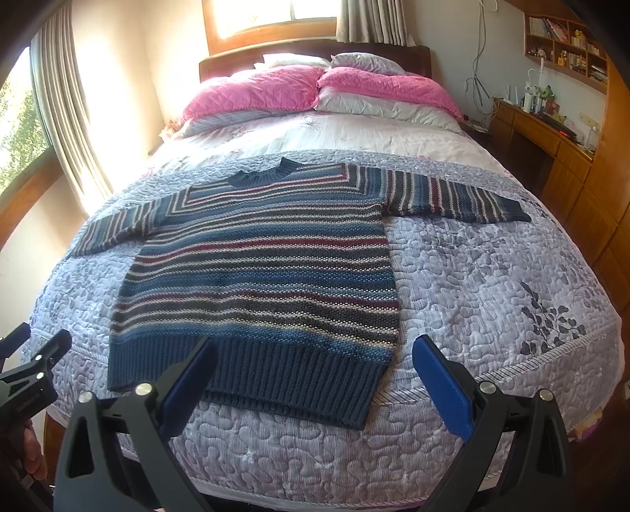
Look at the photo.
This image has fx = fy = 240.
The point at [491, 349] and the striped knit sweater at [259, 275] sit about 36.0 cm from each other.
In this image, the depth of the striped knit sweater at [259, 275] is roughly 36.8 cm.
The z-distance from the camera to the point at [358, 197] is 47.4 cm.
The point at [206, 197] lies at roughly 56.3 cm from the camera.
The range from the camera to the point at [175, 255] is 41.8 cm.
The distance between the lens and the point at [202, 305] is 33.9 cm.
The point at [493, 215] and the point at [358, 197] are 31.7 cm apart.
